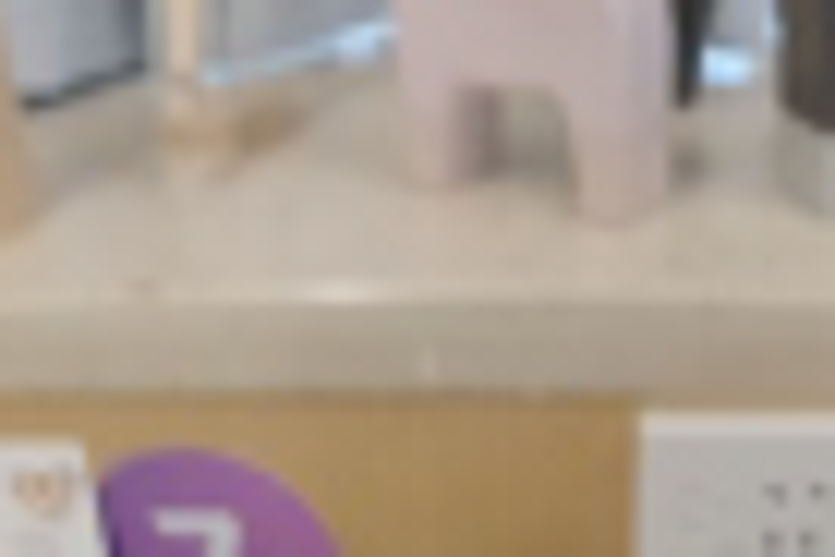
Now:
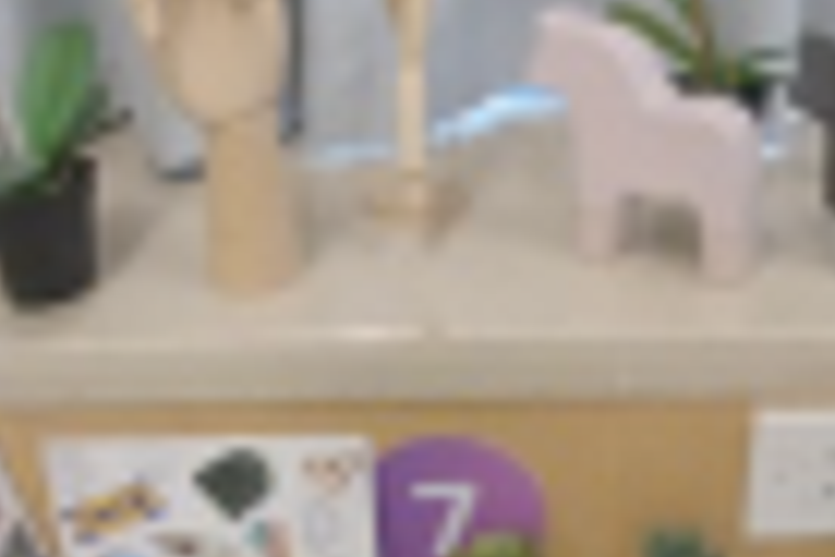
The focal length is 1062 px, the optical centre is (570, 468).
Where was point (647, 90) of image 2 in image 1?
out of view
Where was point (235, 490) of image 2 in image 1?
out of view
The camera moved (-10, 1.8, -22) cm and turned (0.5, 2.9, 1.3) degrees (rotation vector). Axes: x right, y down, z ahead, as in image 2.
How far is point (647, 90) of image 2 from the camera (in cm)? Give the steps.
Match in image 1: out of view, so can't triangulate
Estimated depth: about 59.1 cm
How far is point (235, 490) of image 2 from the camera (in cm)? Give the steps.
Match in image 1: out of view, so can't triangulate
Estimated depth: about 62.1 cm
